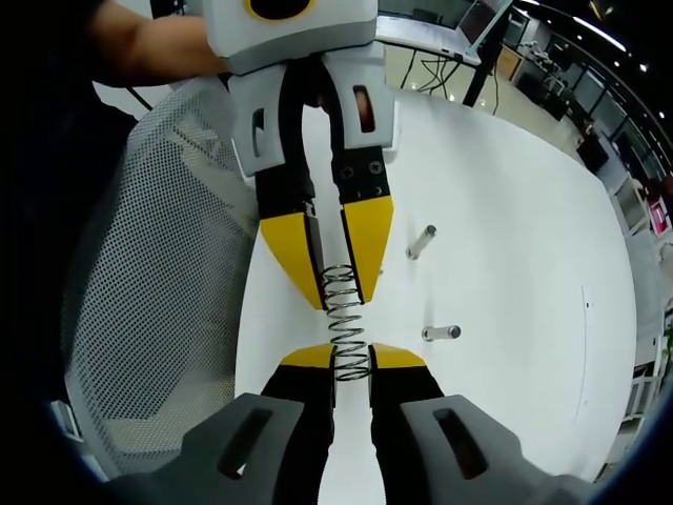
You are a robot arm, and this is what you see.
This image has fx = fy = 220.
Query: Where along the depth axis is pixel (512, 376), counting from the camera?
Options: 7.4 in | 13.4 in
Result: 7.4 in
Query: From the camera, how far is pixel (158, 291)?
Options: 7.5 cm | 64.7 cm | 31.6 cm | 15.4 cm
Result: 15.4 cm
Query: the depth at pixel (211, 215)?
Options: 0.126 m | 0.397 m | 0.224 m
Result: 0.224 m
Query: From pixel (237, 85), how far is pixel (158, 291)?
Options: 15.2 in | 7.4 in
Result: 7.4 in
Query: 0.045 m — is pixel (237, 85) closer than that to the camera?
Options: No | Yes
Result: No
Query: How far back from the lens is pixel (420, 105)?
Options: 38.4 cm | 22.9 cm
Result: 38.4 cm
